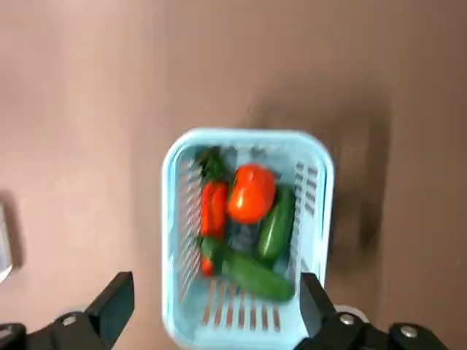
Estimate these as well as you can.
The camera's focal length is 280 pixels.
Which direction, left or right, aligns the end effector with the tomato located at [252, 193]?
right
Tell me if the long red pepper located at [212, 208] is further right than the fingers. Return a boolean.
False
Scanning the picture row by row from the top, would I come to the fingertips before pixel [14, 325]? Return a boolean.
True
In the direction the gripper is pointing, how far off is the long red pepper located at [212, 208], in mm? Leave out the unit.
293
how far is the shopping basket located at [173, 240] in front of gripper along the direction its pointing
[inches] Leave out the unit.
7.6
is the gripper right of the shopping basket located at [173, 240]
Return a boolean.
True
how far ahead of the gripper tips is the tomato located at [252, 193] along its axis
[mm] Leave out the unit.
253
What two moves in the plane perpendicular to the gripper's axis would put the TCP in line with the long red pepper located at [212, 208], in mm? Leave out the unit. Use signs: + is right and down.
(-27, 30)
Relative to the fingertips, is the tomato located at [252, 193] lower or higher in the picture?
Higher
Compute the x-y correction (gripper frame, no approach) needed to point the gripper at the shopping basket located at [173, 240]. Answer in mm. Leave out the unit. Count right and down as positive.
(-68, 48)
